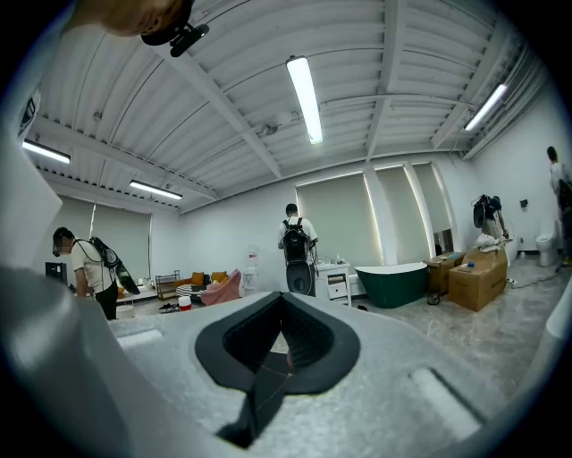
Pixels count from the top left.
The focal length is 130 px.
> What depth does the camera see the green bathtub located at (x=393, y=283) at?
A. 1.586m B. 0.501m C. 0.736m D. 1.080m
A
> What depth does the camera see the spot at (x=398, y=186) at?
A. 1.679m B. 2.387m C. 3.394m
B
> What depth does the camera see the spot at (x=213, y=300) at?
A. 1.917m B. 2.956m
A
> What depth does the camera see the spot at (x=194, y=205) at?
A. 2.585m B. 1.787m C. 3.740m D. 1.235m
C
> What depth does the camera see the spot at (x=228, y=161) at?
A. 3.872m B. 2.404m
B
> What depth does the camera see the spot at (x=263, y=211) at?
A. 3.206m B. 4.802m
A
